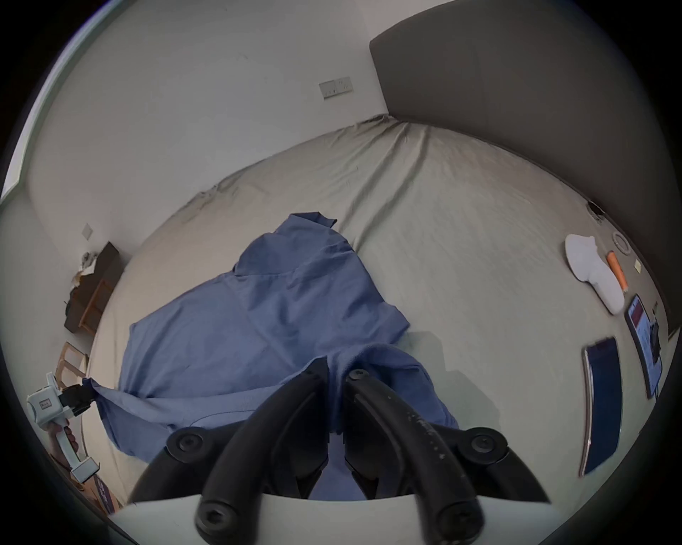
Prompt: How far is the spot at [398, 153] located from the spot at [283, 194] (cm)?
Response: 33.6cm

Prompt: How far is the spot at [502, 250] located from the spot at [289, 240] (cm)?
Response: 30.9cm

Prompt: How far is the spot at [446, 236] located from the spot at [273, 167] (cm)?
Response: 78.6cm

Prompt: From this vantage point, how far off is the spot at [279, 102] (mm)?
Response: 783mm

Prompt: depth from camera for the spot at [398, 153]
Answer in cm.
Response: 48.0cm

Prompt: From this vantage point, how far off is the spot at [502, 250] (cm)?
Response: 21.2cm

